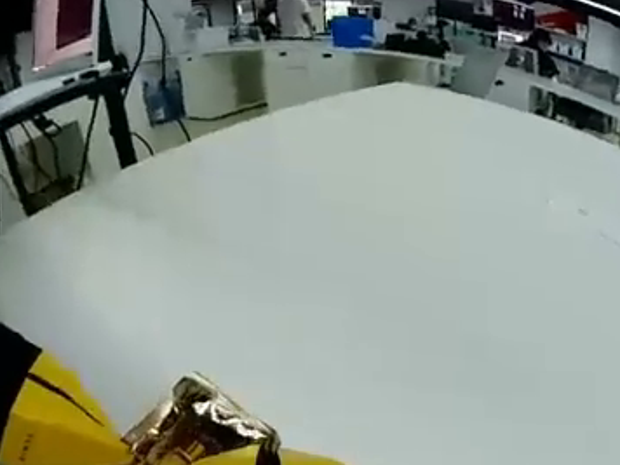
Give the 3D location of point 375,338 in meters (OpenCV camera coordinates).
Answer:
(0.034, 0.053, 0.181)

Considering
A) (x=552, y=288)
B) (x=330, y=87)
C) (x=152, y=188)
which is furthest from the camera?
(x=330, y=87)

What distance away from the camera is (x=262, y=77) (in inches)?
140.27

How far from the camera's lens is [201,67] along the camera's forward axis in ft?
10.543

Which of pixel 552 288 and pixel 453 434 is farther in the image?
pixel 552 288

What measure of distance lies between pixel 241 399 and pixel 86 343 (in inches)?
3.97

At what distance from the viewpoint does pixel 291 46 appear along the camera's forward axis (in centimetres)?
265.1

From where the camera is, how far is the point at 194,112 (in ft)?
11.239

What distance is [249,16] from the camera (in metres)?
4.609

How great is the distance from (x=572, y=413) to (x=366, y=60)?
102.75 inches

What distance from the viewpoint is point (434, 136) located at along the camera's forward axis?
49.0 centimetres

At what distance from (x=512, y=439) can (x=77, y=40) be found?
0.615 metres

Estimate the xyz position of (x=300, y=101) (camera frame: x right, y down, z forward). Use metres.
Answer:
(-0.054, -0.992, 2.674)

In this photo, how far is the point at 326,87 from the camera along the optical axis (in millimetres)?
2474

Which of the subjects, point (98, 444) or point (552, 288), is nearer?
point (98, 444)

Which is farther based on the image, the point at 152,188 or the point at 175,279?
the point at 152,188

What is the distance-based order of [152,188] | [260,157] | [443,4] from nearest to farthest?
[152,188] → [260,157] → [443,4]

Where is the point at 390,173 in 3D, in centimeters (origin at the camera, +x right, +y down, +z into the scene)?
(8.2, -6.1, 36.8)

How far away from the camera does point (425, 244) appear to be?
10.07 inches

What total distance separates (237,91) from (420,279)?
373.5 centimetres

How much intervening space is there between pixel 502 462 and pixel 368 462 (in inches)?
2.35

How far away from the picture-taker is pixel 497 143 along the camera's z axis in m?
0.491

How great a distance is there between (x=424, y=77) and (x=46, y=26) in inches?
96.12
